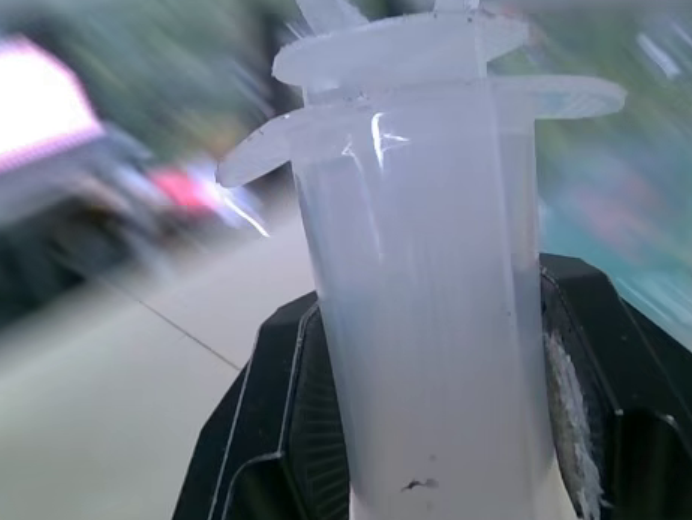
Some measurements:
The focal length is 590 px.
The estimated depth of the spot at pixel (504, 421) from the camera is 8 cm.
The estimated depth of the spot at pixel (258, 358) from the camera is 8 cm.
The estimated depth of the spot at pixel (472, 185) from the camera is 7 cm.
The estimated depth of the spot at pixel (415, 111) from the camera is 7 cm.
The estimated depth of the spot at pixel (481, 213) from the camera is 7 cm.
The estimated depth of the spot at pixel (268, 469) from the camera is 6 cm.
